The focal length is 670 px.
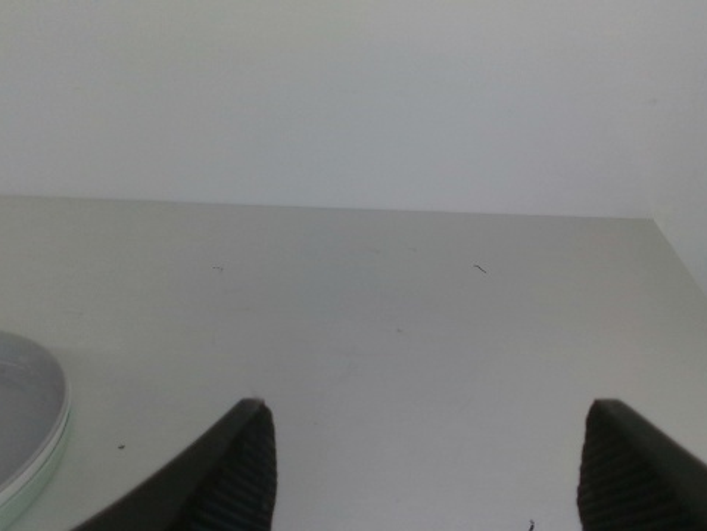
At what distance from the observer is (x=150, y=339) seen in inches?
17.61

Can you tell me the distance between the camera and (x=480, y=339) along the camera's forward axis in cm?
44.2

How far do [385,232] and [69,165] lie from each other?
0.317 meters

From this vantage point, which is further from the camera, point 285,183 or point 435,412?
point 285,183

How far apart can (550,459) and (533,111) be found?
0.344 metres

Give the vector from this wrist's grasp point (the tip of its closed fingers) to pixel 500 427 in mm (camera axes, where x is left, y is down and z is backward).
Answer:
(-67, 58, -248)

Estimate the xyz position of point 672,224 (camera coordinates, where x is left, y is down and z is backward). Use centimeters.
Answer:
(-30.3, -3.9, -61.7)

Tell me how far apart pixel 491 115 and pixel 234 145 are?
0.240m

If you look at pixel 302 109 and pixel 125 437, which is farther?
pixel 302 109

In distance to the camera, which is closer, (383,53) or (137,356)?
(137,356)

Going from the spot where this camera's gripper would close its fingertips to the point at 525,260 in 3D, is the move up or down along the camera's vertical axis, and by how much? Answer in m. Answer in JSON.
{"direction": "up", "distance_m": 0.036}

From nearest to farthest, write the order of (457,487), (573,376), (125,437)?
(457,487)
(125,437)
(573,376)

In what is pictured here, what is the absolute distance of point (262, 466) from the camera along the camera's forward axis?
0.350 feet

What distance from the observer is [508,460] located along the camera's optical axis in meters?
0.343

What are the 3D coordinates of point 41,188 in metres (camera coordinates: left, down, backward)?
(0.307, -0.077, -0.685)

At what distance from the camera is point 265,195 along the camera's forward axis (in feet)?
2.156

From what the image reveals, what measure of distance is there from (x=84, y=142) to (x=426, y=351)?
0.414m

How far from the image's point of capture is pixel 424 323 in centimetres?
46.1

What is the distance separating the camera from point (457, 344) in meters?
0.439

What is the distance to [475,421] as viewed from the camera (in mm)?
371

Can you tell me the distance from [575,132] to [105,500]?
1.543 feet

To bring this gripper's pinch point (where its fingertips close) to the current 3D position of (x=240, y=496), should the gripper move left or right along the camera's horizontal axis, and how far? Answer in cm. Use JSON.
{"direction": "left", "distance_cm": 3.0}

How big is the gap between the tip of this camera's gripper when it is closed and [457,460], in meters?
0.240

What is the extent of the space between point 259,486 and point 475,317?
0.375 m

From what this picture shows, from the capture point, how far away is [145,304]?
492mm

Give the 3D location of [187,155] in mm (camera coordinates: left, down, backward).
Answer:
(157, -104, -648)

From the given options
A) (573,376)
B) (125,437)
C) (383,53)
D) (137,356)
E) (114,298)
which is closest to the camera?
(125,437)
